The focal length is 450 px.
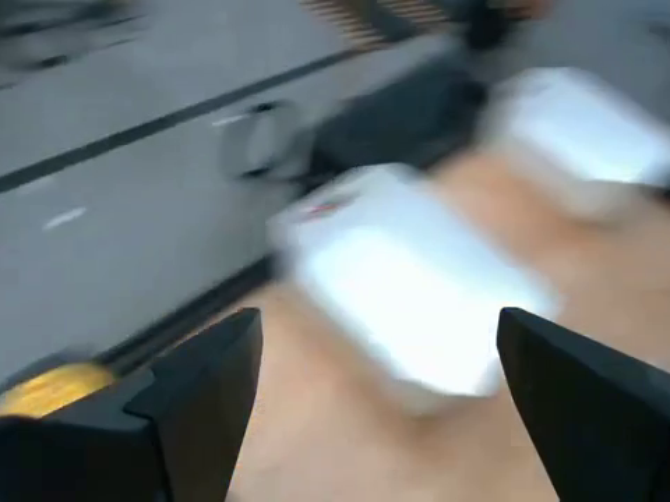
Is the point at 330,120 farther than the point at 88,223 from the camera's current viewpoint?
No

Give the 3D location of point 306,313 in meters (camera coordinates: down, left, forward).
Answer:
(0.056, 0.026, 0.405)

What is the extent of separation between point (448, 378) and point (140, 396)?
0.283 metres

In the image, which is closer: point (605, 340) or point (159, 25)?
point (605, 340)

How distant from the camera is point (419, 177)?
1.758 ft

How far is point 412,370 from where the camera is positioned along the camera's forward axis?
0.325m

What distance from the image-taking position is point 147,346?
1.120ft

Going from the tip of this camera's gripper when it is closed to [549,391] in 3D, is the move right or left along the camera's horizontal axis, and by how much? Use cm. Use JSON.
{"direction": "right", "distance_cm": 2.9}

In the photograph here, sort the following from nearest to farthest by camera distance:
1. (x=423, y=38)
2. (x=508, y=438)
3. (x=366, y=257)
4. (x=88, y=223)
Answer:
(x=508, y=438), (x=366, y=257), (x=88, y=223), (x=423, y=38)

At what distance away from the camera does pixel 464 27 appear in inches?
99.24

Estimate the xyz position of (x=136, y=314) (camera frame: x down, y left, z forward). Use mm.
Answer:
(174, 546, 1237)

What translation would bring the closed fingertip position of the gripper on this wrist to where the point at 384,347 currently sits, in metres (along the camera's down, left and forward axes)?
(0.052, -0.026, 0.226)

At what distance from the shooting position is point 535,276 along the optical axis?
489 millimetres

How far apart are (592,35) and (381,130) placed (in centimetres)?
215.2

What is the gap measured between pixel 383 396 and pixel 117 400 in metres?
0.334

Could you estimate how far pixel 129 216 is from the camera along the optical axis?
1431 mm

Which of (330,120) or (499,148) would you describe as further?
(330,120)

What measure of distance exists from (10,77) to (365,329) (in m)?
1.982

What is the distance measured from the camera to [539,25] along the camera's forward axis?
2690mm

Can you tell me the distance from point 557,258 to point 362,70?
1.936 m

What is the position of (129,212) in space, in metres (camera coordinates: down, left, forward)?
(-0.122, 0.655, 1.438)

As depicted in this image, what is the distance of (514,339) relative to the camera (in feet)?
0.315

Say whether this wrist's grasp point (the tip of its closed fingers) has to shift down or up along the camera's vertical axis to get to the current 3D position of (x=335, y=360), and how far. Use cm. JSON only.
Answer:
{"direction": "down", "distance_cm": 7.3}

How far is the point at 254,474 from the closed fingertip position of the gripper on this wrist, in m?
0.261

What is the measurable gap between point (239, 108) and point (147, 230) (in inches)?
28.14

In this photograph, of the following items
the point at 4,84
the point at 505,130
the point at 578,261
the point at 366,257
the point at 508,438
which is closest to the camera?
the point at 508,438

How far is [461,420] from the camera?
1.228ft
